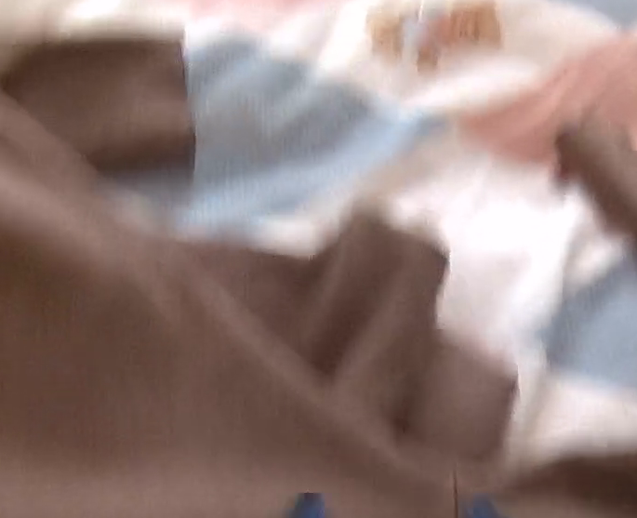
(1) From the camera, how far is the point at <434, 330>?
A. 301 mm
B. 607 mm
C. 2472 mm
D. 1225 mm
Solution: A. 301 mm
(2) Looking at this photo, what's the depth of the point at <396, 290>?
A. 299 mm
B. 564 mm
Solution: A. 299 mm
(3) Please report the distance between the lens and the point at <158, 200>.
A. 322 mm
B. 564 mm
C. 1728 mm
D. 987 mm
Solution: A. 322 mm
(4) Find the distance between the point at <543, 274> and the camera.
A. 325 mm
B. 196 mm
Solution: A. 325 mm
(5) camera to the point at <381, 342> distance pls
A. 466 mm
B. 176 mm
C. 286 mm
Solution: C. 286 mm
(6) Calculate the distance from the point at <381, 342> to the point at <396, 290>.
A. 45 mm
B. 78 mm
C. 26 mm
D. 15 mm
Solution: C. 26 mm
